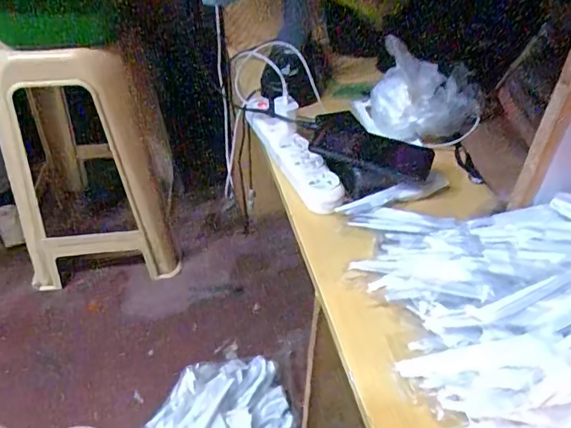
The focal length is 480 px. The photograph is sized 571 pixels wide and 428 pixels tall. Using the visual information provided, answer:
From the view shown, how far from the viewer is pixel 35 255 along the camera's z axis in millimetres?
1168

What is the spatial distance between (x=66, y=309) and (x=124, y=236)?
0.262 metres

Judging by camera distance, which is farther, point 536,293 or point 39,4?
point 39,4

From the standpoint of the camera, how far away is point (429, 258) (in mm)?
525

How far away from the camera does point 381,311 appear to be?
507 millimetres

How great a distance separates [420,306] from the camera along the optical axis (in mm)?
465

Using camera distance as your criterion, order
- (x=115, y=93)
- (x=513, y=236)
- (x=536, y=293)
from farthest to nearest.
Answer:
(x=115, y=93) → (x=513, y=236) → (x=536, y=293)

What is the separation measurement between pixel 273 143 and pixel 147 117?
51.1 cm

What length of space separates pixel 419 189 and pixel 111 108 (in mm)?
716

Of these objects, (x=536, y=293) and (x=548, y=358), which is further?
(x=536, y=293)

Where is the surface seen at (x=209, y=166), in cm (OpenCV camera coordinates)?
(-19.4, -12.1, 123.2)

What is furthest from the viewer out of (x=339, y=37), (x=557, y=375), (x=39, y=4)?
(x=339, y=37)

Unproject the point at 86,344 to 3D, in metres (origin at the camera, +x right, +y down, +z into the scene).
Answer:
(-0.500, 0.328, 1.214)

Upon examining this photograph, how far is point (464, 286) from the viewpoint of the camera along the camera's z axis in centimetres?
47.2

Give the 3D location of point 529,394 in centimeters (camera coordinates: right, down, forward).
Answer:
(19.1, 14.2, 37.9)

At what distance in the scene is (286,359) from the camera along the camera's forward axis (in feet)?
3.739

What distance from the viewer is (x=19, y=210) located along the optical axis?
4.149 feet

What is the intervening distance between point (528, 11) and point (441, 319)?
472 millimetres

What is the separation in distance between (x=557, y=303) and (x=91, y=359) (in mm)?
1094

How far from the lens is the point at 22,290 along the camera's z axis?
48.13 inches

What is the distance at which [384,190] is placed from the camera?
0.624 metres

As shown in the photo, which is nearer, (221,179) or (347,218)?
(347,218)

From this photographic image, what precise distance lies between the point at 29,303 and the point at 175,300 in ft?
1.201
